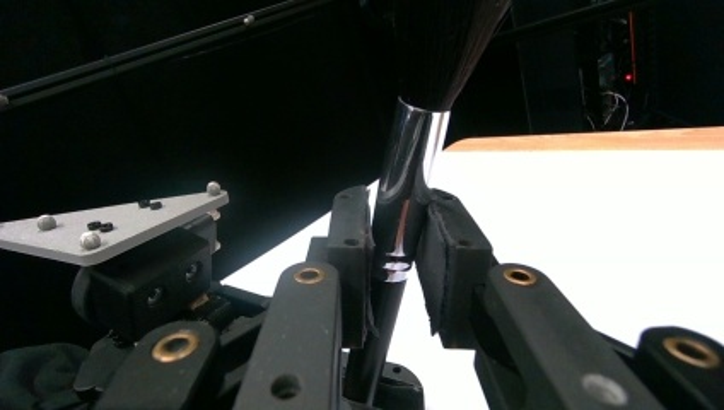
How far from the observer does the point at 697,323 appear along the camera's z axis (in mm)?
196

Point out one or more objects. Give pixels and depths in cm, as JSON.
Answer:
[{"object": "silver ferrule", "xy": [412, 161], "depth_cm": 8.7}]

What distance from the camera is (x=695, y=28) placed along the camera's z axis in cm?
129.0

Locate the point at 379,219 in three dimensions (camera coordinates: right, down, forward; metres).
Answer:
(0.005, 0.004, 0.095)

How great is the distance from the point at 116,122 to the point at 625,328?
3.452 feet

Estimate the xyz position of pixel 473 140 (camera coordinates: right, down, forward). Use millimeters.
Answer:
(196, -111, 644)

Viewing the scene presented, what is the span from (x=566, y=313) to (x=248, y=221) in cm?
112.5

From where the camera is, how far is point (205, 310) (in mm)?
167

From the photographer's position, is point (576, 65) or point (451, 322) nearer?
point (451, 322)

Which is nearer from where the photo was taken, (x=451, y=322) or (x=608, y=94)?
(x=451, y=322)

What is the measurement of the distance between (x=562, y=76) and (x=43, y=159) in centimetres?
161.2

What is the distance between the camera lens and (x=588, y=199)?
332 mm

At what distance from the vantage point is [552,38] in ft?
4.298

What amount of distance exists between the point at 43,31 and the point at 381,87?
98.7 centimetres

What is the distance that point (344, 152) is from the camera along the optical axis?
4.363 ft

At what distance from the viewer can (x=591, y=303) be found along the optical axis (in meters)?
0.233

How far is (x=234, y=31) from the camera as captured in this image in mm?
1021

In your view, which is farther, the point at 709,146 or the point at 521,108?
the point at 521,108
